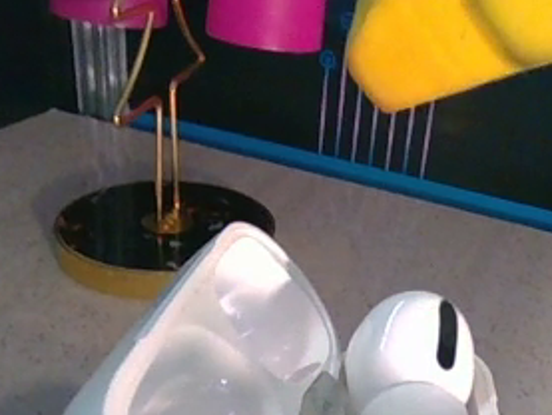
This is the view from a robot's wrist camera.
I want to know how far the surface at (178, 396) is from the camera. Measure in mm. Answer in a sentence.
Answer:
In camera coordinates, the surface at (178, 396) has a depth of 64 mm.
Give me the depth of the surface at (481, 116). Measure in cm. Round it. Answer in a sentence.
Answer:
The depth of the surface at (481, 116) is 71 cm.
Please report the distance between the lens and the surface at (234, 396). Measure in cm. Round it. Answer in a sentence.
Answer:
From where the picture was taken, the surface at (234, 396) is about 7 cm away.
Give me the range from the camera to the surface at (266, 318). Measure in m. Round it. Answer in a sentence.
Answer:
Measured from the camera, the surface at (266, 318) is 0.08 m away.
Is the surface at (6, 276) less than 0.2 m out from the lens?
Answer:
No
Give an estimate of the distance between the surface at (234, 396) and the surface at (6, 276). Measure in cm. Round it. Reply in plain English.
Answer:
Straight-line distance, the surface at (234, 396) to the surface at (6, 276): 51 cm.
